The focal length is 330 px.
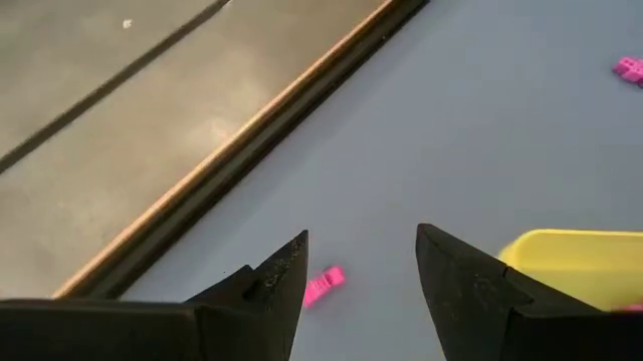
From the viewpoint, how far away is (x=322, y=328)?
21.3 centimetres

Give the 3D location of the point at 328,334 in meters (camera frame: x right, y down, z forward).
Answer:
(0.002, 0.098, 0.211)

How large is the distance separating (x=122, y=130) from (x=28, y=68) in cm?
63.2

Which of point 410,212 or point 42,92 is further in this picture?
point 42,92

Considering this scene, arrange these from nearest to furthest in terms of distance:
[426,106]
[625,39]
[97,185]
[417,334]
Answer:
[417,334] → [426,106] → [625,39] → [97,185]

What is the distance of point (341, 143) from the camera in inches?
10.61

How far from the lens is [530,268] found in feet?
0.711

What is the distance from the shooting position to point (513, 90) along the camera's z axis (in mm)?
285

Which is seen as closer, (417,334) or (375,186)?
(417,334)

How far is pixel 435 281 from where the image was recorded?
0.290ft

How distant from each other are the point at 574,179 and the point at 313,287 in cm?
21.4

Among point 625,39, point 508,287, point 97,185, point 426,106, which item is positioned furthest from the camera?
point 97,185

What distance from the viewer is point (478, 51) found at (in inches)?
12.01

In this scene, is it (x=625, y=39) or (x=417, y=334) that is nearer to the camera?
(x=417, y=334)

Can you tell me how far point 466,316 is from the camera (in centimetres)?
7.3

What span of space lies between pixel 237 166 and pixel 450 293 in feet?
0.652

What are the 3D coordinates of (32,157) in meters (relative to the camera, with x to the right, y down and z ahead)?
(-1.094, -0.096, 1.207)

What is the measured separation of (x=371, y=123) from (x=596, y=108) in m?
0.191

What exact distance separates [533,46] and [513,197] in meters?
0.162

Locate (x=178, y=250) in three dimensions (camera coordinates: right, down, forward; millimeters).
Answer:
(-107, 49, 238)

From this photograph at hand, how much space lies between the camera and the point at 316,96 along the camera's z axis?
279 millimetres

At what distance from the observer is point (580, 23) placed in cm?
31.4

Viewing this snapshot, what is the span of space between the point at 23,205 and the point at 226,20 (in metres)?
1.097
